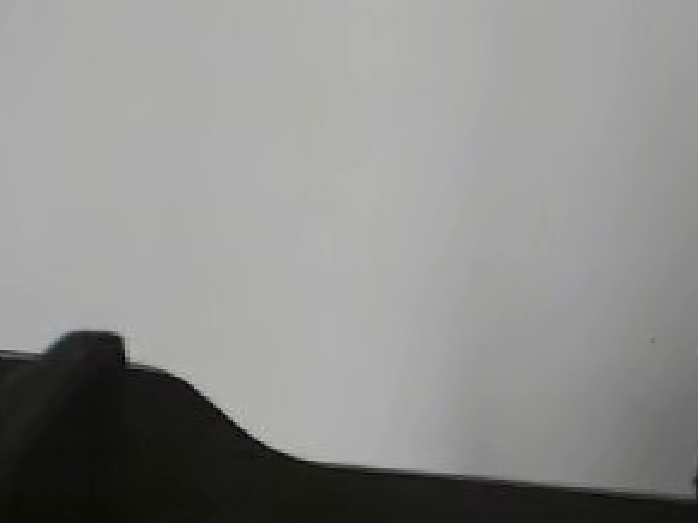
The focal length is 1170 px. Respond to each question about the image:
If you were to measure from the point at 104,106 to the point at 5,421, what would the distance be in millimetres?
311

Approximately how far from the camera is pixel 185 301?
0.376 meters

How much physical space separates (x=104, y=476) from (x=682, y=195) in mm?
283

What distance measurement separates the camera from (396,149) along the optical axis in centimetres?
38.2

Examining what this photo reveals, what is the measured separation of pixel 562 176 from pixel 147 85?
143 mm

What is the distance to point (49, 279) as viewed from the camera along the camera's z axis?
15.09 inches

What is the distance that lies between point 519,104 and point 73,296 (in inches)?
6.12

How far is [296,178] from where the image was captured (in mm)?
383

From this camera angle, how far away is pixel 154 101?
1.303ft

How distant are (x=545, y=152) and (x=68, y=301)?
6.25 inches

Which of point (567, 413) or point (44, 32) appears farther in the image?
point (44, 32)

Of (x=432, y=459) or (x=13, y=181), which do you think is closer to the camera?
(x=432, y=459)

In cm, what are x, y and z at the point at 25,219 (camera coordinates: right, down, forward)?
(-10.4, -1.4, 39.0)

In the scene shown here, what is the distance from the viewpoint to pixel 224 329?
1.219ft

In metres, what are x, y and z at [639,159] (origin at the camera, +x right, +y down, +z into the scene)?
(0.093, -0.033, 0.371)

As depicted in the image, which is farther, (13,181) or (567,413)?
(13,181)

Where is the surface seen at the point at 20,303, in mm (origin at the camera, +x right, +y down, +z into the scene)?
(-103, 13, 382)

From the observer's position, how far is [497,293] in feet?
1.196

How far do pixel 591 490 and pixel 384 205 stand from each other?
0.108m

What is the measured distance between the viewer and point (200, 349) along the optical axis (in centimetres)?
37.1

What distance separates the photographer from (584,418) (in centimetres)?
35.0
